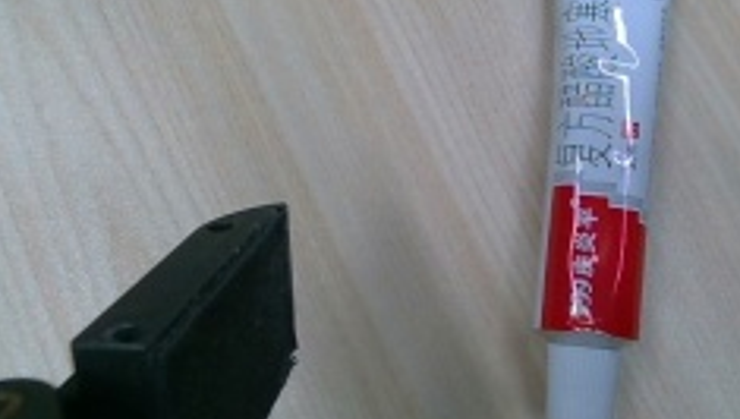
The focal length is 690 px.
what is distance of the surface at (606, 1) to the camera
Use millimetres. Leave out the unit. 143
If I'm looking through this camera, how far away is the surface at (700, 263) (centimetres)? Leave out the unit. 15.1
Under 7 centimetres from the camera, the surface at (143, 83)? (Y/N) N.
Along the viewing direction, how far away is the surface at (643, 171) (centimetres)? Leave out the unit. 13.4
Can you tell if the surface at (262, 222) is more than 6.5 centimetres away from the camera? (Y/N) Y.
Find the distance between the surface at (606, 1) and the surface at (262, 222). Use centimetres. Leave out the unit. 9.5
